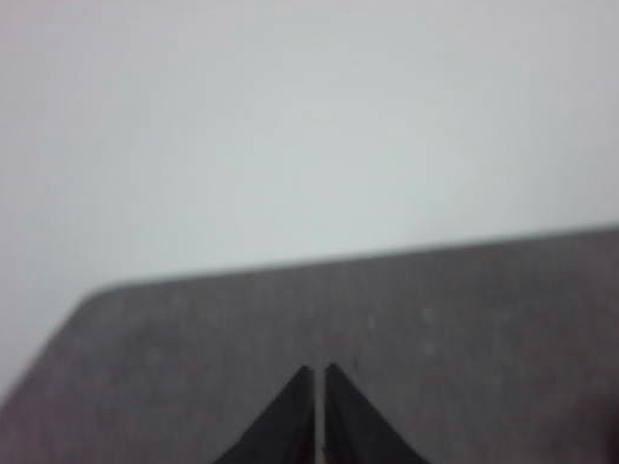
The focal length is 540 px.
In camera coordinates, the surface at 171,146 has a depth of 68.8 cm.
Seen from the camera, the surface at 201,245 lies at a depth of 73.9 cm.
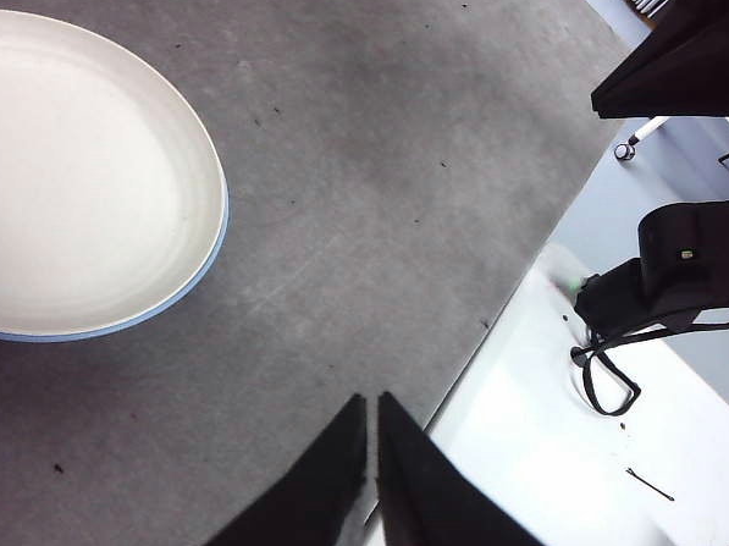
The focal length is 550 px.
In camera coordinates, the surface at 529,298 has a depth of 50.0 cm.
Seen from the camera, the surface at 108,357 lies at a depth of 31.4 cm.
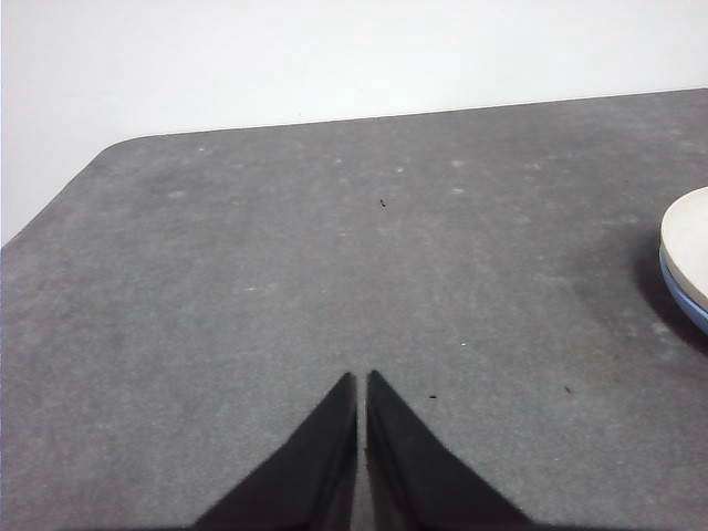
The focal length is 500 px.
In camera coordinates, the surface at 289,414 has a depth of 26.8 cm.
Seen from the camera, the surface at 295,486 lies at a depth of 7.5 cm.
